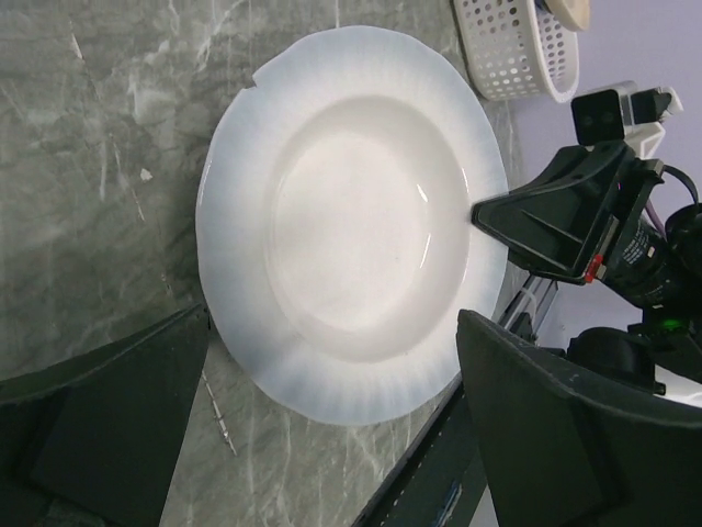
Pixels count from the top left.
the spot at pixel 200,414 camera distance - 8.3 in
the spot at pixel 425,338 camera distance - 10.3 in
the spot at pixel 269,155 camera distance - 7.5 in
